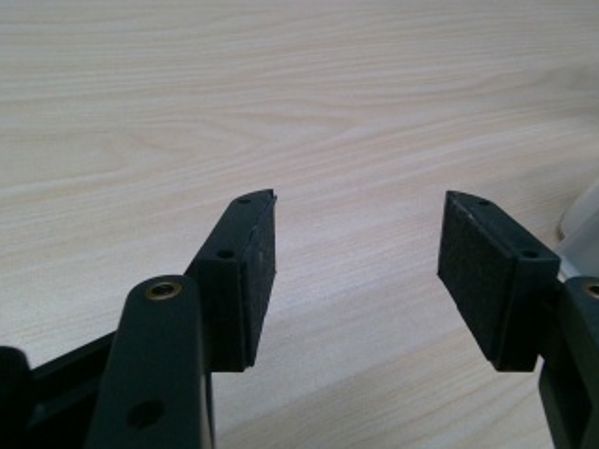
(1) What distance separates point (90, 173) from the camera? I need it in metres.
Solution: Close to 0.190 m.
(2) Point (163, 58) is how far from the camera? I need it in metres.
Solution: That's 0.253 m.
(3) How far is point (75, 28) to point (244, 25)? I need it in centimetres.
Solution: That's roughly 10.5 cm.
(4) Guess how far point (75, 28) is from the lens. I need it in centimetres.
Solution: Point (75, 28) sits about 25.9 cm away.
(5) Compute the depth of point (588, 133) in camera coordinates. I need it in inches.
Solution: The camera is 10.6 in from point (588, 133).
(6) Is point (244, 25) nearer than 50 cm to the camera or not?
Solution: Yes.
